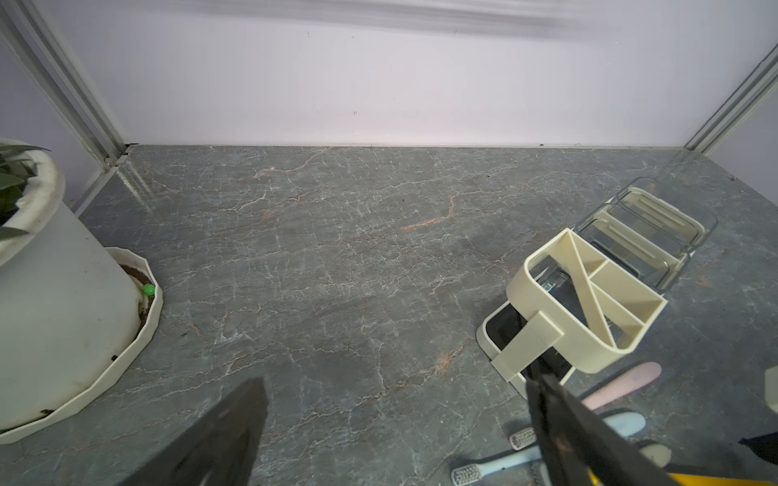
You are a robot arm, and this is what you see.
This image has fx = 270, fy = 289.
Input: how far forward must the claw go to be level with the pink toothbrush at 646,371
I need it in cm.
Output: About 12.8 cm, forward only.
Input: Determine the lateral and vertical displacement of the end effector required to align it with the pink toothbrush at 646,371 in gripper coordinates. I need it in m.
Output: Move 0.258 m right and 0.149 m down.
